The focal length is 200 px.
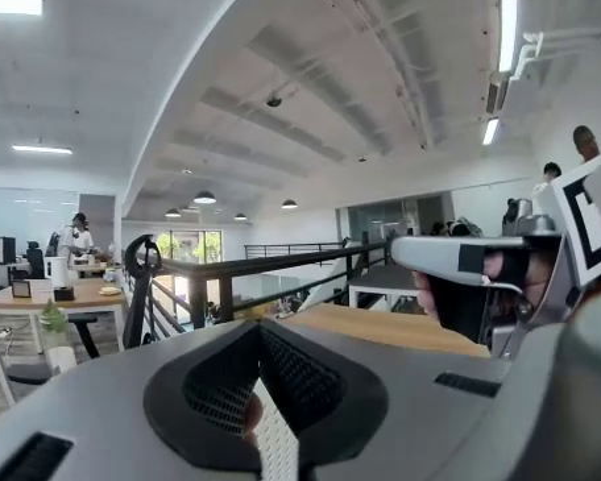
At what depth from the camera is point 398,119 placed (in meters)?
4.284

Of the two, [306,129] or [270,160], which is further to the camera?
[270,160]

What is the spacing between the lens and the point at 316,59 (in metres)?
2.397

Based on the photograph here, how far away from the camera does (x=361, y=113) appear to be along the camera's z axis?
406.0 centimetres

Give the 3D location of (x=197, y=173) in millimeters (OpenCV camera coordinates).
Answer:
(-3198, -2120, 5419)

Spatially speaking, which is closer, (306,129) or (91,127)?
(91,127)

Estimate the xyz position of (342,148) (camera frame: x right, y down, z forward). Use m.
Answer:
(1.405, -2.901, 6.018)

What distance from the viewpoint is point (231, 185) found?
23.581 feet

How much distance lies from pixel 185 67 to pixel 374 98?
3.945 metres

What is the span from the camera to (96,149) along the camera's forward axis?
9.775 ft

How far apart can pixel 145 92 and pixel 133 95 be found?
9.63 inches

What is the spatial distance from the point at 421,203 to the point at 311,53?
5.987 metres

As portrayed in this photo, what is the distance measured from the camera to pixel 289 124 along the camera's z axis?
438.4 centimetres

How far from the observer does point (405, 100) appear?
3.207 meters

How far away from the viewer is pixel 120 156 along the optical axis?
3485 mm

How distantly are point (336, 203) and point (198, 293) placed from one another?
22.216 ft

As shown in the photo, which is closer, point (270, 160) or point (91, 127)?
point (91, 127)

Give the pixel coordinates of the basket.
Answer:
(280, 464)

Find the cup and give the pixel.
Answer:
[56,336]
